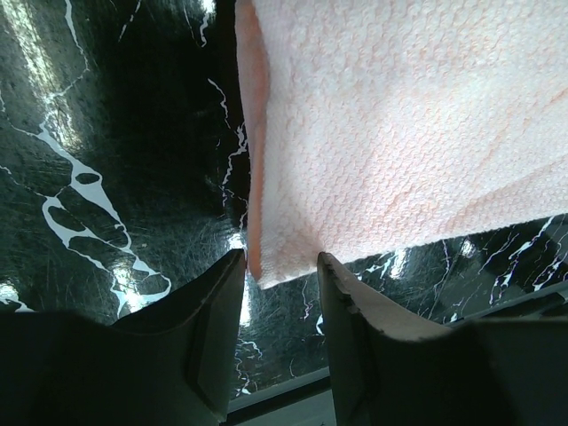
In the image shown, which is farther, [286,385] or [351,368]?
[286,385]

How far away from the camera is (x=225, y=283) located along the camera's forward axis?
4.09 inches

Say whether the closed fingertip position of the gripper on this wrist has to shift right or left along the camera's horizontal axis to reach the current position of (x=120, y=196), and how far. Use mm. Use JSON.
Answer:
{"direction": "left", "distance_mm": 61}

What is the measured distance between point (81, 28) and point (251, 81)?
52 millimetres

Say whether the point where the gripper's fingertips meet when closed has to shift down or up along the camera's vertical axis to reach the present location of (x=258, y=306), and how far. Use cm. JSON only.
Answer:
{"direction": "down", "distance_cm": 3.3}

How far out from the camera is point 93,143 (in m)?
0.118

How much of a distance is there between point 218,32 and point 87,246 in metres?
0.097

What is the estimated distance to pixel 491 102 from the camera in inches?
5.94

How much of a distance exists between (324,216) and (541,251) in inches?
9.80

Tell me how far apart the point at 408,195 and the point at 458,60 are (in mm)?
61

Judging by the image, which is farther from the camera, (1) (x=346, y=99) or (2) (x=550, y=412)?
(1) (x=346, y=99)

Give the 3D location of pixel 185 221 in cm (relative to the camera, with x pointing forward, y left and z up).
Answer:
(14.9, 4.3, -0.2)

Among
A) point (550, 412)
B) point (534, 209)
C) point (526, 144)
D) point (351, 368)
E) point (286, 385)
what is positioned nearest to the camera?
point (550, 412)

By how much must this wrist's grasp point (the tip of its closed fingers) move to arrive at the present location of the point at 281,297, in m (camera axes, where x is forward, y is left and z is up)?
(0.055, 0.000, -0.029)

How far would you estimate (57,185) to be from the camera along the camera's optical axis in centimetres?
12.1

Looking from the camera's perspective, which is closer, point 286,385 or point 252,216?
point 252,216

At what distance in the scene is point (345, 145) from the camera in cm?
13.7

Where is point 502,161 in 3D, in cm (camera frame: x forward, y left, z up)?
(17.6, -11.1, 2.8)

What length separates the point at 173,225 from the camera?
0.148 m

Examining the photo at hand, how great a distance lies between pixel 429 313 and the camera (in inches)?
11.30

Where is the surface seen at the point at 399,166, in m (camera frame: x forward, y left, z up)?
(0.154, -0.051, 0.022)

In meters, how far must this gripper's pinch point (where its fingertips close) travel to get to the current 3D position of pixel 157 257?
0.056

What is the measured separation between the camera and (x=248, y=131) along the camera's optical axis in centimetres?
13.1

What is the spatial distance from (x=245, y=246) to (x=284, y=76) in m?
0.086

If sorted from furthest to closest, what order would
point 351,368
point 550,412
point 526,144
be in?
point 526,144
point 351,368
point 550,412

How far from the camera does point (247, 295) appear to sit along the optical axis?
0.628 ft

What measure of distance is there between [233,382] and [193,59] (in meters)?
0.211
